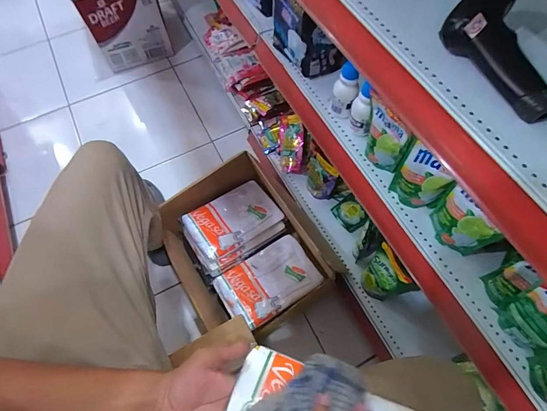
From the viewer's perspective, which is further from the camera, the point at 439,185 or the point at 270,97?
the point at 270,97

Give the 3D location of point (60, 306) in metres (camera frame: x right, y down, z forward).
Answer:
(-0.257, 0.121, 0.409)

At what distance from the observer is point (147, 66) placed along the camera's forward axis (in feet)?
4.451

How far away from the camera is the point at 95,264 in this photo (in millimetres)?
435

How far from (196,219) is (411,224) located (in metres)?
0.518

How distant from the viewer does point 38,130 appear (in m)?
1.359

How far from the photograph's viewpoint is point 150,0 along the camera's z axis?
3.825 feet

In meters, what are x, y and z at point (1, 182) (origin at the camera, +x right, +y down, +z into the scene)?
(-0.904, -0.077, 1.128)

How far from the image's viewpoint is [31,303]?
1.316 feet

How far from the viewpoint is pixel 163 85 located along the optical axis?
4.418ft

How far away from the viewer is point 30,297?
1.323 ft

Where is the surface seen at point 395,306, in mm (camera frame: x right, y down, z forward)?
(284, 235, 787)

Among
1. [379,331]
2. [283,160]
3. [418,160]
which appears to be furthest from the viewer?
[283,160]

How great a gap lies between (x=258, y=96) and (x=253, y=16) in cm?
25.3

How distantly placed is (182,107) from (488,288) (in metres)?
1.268

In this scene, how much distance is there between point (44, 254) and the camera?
1.387 feet

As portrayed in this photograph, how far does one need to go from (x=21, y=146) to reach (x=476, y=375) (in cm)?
153.2

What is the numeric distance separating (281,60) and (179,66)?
0.744 meters

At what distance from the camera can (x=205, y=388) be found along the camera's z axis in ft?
1.187

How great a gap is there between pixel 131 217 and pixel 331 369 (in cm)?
32.7

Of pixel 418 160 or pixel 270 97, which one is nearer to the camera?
pixel 418 160

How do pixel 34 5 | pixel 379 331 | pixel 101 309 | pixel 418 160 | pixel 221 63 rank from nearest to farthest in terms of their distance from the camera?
1. pixel 101 309
2. pixel 418 160
3. pixel 379 331
4. pixel 221 63
5. pixel 34 5

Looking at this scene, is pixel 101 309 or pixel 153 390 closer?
pixel 153 390
